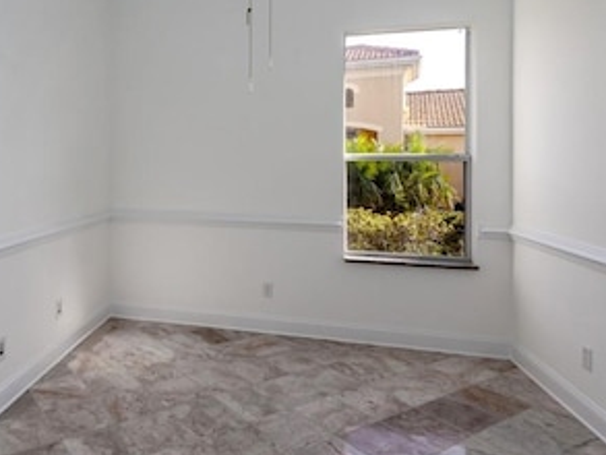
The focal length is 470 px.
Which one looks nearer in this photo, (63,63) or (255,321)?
(63,63)

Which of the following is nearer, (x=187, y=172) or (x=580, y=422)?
(x=580, y=422)

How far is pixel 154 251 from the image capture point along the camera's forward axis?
372 centimetres

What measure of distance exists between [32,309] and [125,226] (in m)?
1.21

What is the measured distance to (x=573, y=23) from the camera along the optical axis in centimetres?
265

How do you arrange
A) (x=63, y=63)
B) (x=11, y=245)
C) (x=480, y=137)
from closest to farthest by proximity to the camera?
(x=11, y=245) → (x=63, y=63) → (x=480, y=137)

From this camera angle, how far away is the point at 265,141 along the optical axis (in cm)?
354

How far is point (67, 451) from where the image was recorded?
6.90ft

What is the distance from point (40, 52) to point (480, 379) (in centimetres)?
328

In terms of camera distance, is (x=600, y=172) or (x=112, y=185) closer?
(x=600, y=172)

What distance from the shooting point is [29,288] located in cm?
256

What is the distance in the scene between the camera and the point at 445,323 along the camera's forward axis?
3588 mm

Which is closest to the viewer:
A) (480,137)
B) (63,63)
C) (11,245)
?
(11,245)

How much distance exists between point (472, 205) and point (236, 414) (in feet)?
6.91

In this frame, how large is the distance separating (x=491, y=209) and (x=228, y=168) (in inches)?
73.2

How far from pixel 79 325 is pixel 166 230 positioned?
95 cm

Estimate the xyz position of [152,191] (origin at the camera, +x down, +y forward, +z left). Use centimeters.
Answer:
(-31, 364, 125)

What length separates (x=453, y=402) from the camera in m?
2.89

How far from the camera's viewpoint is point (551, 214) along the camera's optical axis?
9.77ft

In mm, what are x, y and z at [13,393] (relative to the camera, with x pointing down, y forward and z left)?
(895, 2450, 1604)

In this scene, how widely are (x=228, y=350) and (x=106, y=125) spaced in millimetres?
1941

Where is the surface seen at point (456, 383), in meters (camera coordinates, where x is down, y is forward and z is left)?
(0.89, 3.12, -0.84)

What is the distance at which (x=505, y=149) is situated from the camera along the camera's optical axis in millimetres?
3415
